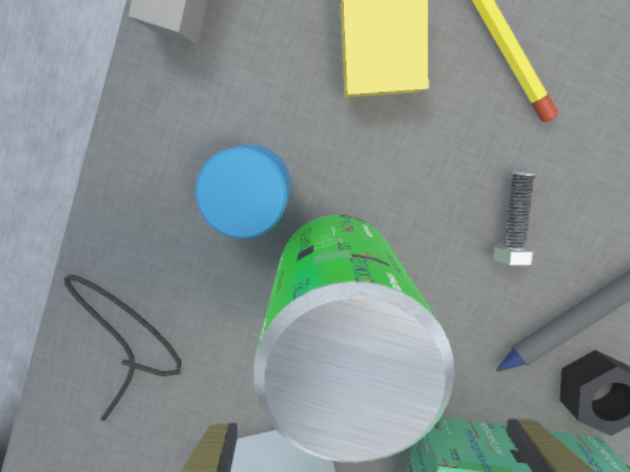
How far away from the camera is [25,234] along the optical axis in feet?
3.917

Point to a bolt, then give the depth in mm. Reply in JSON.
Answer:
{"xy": [517, 223], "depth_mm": 245}

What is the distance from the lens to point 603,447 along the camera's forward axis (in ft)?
0.917

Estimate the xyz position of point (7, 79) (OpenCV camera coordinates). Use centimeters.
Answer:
(-76.2, -38.9, 110.3)

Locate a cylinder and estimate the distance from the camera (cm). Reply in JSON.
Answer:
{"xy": [243, 190], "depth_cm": 21.0}

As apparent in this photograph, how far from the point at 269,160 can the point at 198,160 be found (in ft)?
0.201

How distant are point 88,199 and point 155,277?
58 mm

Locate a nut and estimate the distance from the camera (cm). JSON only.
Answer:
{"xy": [613, 403], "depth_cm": 27.6}

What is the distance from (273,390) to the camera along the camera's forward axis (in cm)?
14.6

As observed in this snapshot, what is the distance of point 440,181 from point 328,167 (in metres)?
0.062

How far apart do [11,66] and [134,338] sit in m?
1.145

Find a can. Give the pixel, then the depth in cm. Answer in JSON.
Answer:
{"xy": [349, 346], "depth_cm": 14.3}

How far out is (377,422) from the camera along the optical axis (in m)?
0.149

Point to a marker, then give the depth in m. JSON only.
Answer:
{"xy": [583, 315], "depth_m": 0.258}

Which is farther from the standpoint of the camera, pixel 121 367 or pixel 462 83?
pixel 121 367

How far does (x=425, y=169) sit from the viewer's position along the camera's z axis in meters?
0.251

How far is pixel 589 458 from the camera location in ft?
0.878

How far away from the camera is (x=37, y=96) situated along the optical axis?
111.3 cm

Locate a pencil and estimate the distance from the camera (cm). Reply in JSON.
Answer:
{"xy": [516, 59], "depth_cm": 23.1}

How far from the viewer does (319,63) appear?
23.9 cm

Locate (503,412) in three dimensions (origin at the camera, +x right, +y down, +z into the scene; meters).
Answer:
(0.117, 0.110, 0.286)
